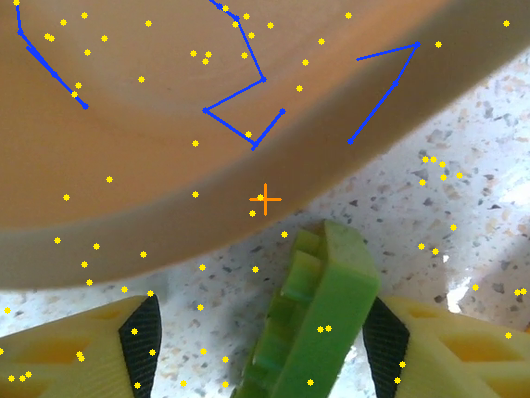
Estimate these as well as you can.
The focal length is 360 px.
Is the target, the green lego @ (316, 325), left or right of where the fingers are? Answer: Right.
